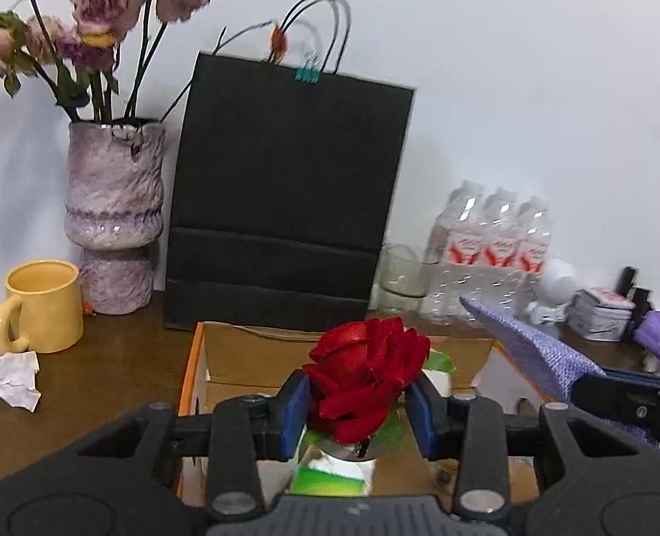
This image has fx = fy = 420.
What's the spatial distance between the black paper bag @ (282, 213) and the open orange cardboard box @ (192, 378)?
approx. 9.2in
How much distance separates the camera from the surface at (184, 93)?
approx. 20.1in
How far off is the yellow mug @ (41, 315) from the surface at (533, 92)?
approx. 29.2in
Estimate depth: the yellow mug @ (41, 315).
approx. 15.0in
As seen in the photo, which lies farther from the camera: the black paper bag @ (282, 213) or the open orange cardboard box @ (192, 378)?
the black paper bag
Which sits in front relative to the camera, the surface at (20, 463) or the surface at (428, 248)?
the surface at (20, 463)
Depth reading at the surface at (437, 85)?
approx. 22.1in
